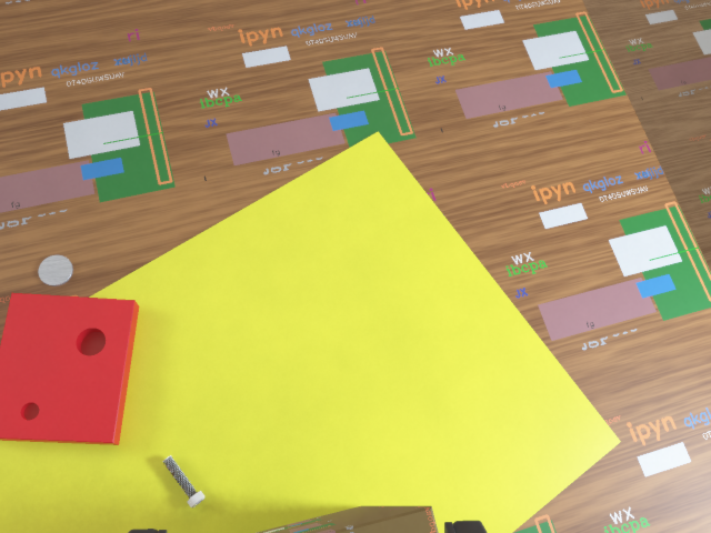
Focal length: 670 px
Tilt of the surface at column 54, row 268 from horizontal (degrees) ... 0
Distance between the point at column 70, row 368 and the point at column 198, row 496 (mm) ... 103
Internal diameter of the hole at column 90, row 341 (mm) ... 17
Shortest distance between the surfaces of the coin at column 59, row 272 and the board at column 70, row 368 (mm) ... 10
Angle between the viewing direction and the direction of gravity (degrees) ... 21
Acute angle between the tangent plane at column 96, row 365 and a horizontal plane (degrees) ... 0
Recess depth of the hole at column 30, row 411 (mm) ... 5
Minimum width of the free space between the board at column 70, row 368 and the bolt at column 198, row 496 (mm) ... 28
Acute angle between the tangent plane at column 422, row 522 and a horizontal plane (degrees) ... 0
